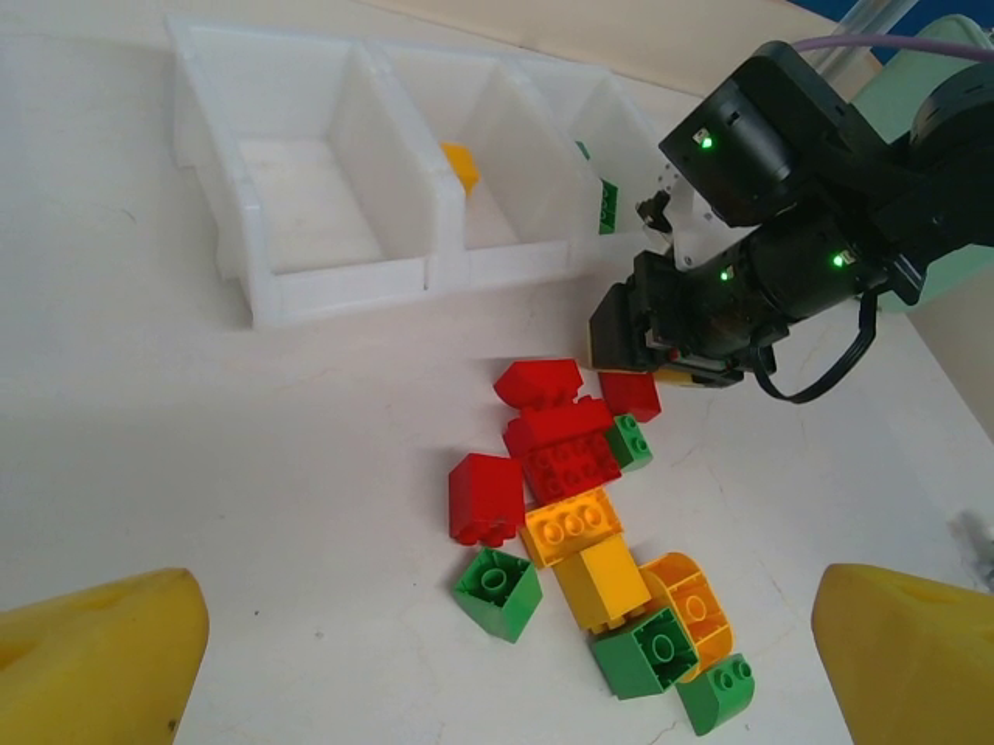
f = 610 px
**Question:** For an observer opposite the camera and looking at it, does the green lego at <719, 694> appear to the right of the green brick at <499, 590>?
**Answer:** No.

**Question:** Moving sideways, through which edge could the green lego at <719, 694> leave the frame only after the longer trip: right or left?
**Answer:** Left.

